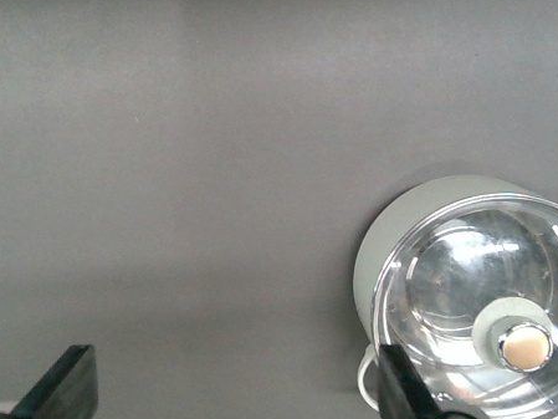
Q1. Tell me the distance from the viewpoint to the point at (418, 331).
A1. About 22.0 in.

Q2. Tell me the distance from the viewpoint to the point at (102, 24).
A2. About 21.7 in.

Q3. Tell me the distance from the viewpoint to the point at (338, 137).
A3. About 22.5 in.

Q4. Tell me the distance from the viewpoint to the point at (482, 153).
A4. About 22.6 in.

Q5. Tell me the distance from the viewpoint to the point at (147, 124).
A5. About 22.5 in.

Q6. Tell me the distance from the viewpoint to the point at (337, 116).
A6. About 22.4 in.

